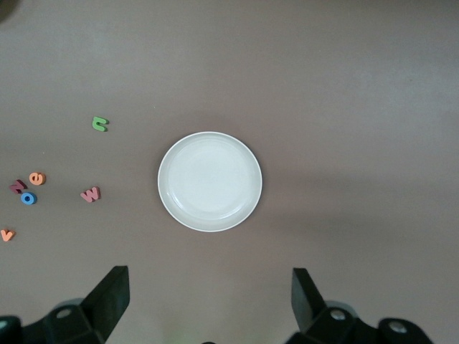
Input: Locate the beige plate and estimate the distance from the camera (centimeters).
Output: (211,182), 54.6cm
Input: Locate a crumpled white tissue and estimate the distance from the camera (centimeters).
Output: I don't see a crumpled white tissue.
